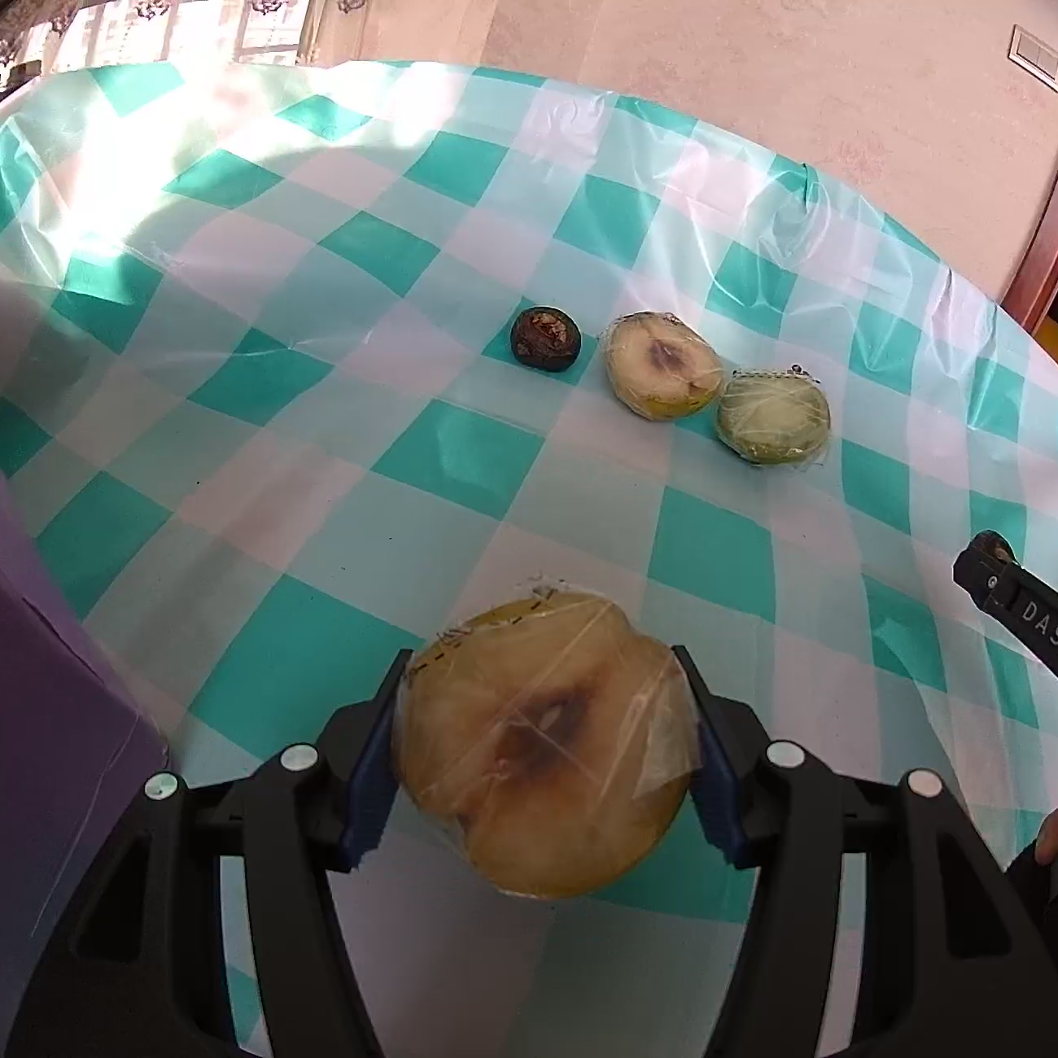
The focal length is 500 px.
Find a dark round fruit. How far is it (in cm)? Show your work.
Location: (544, 336)
Edges: (511, 330), (580, 347)
Apparent size = sqrt((580 - 511)^2 + (347 - 330)^2) = 71 px
True size: about 3.8 cm
Depth = focal length * true size / apparent size = 500 * 3.8 / 71 = 26.8 cm
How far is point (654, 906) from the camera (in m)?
0.104
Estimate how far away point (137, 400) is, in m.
0.177
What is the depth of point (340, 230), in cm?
21.7
